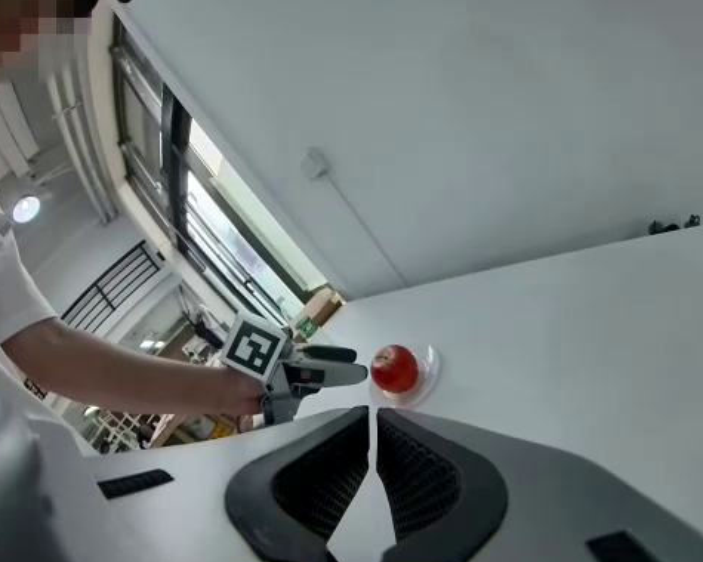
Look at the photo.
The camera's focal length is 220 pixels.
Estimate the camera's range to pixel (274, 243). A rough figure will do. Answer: 1.8 metres
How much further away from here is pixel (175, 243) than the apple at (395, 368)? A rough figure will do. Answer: 3.0 metres
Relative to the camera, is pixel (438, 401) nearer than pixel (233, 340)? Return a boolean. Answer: false
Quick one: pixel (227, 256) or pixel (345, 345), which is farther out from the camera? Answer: pixel (227, 256)
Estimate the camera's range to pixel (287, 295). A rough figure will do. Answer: 2.1 metres
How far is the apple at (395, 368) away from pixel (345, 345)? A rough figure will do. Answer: 0.3 metres
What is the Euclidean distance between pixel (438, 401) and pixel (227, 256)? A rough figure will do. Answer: 2.6 metres
